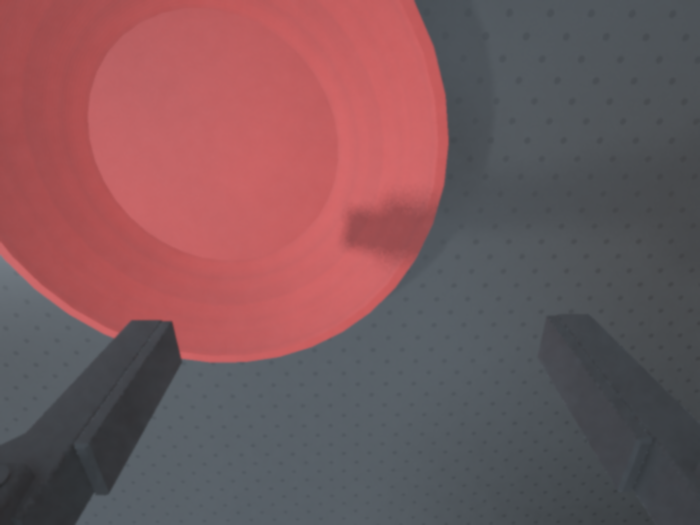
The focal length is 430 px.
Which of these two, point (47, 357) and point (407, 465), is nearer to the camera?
point (47, 357)

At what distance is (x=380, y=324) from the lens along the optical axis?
0.596ft

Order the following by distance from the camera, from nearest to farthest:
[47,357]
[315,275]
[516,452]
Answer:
[315,275] → [47,357] → [516,452]

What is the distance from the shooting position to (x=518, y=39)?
0.445 ft

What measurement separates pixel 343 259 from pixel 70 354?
0.130 m

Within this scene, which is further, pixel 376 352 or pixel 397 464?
pixel 397 464

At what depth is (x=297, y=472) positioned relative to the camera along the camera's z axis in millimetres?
221

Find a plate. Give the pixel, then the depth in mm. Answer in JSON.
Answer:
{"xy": [219, 162], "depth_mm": 147}

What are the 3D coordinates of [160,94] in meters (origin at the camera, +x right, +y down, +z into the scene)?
(-0.061, -0.054, 0.137)

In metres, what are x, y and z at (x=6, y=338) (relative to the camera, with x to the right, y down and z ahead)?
(-0.146, 0.032, 0.181)

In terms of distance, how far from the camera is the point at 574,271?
173mm

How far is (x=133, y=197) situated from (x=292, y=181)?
0.057 meters

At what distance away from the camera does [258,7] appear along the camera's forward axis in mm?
125

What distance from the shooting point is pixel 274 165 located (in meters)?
0.147

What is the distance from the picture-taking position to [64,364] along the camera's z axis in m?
0.187

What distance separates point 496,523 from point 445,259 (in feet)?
0.568

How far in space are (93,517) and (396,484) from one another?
0.166 metres

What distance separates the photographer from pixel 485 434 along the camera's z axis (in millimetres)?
212
